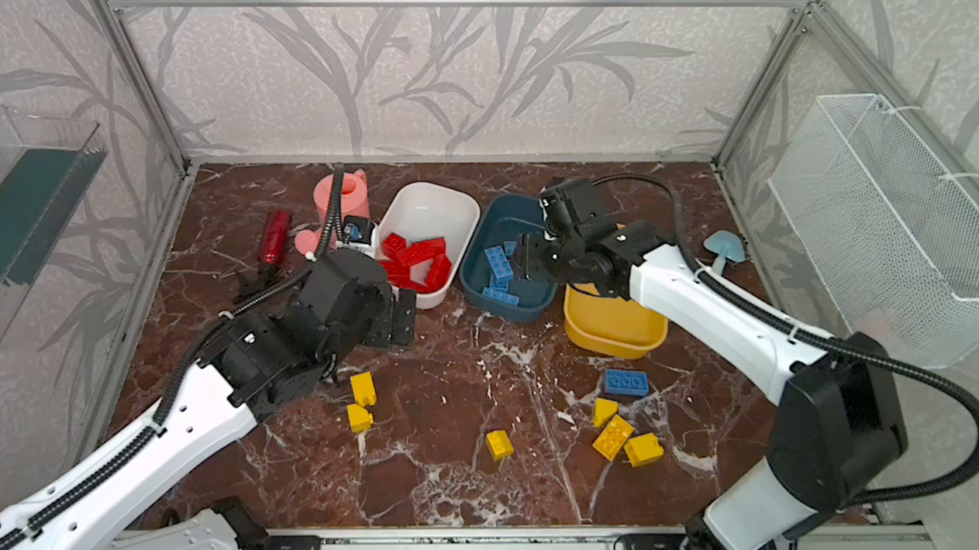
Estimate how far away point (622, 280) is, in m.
0.609
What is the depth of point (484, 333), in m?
0.973
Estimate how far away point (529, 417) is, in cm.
88.2
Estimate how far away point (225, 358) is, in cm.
48.3
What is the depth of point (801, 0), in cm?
96.2
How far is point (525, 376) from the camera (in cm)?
92.5
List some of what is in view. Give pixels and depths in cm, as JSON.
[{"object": "yellow lego right small", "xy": [604, 409], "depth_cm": 86.4}, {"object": "blue lego", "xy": [501, 292], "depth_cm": 100.1}, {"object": "yellow lego right long", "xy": [616, 432], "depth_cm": 85.5}, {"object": "yellow lego", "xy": [642, 449], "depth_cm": 83.0}, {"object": "yellow lego", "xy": [501, 447], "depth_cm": 82.8}, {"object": "yellow lego", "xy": [360, 421], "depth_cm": 85.4}]
